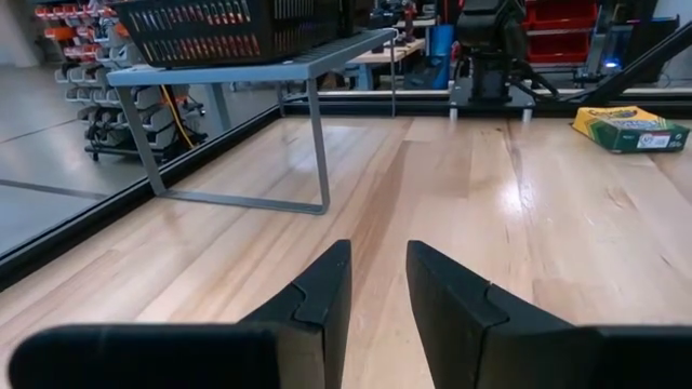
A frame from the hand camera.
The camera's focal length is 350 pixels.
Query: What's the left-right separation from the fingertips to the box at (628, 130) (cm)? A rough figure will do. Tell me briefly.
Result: Roughly 30 cm to the right for the box at (628, 130).
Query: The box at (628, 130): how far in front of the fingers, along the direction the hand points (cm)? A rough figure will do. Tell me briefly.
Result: Close to 29 cm.
